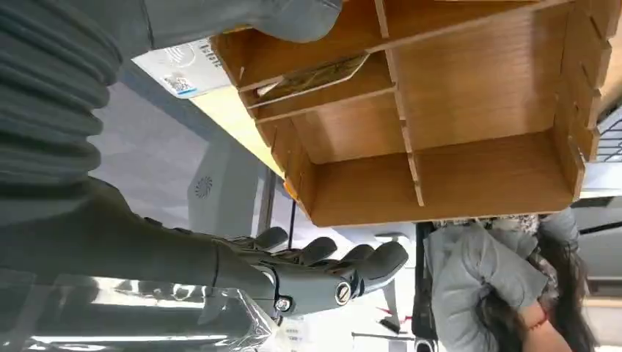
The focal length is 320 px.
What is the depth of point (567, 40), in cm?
18.4
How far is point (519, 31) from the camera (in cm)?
18.8
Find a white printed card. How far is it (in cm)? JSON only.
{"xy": [180, 69], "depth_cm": 26.6}
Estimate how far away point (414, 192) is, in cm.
25.2
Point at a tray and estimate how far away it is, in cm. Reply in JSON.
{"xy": [455, 125], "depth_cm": 24.3}
